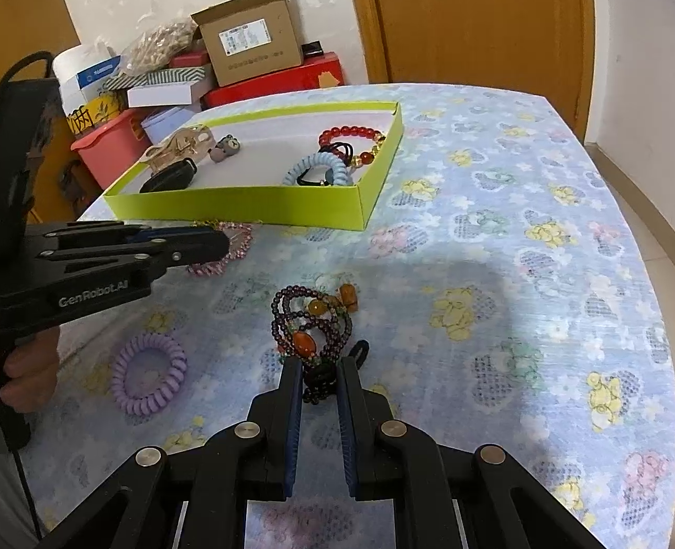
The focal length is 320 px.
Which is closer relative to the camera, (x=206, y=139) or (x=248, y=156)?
(x=248, y=156)

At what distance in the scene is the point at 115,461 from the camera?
11.1 centimetres

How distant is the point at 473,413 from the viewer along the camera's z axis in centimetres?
11.1

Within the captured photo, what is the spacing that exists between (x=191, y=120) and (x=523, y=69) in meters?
1.035

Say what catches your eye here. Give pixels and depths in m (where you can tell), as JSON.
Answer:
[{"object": "pink beaded bracelet", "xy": [234, 245]}, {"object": "purple coil hair tie", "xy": [147, 371]}, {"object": "lime green tray", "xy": [234, 206], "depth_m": 0.211}]

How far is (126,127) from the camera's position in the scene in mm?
719

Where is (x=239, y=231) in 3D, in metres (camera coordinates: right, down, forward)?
(-0.067, -0.030, 0.214)

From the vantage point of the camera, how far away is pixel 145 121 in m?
0.727

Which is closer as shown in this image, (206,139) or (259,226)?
(259,226)

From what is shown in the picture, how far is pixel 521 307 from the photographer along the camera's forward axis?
0.138m

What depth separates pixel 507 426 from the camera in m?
0.103

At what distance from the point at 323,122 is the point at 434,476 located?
308mm

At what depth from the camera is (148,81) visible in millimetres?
650

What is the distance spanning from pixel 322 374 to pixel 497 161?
0.213 metres

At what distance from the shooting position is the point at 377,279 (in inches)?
6.50

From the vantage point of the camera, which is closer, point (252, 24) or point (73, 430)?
point (73, 430)

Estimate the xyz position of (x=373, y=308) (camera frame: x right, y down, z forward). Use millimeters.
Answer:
(17, 16, 153)

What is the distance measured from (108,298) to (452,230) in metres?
0.178
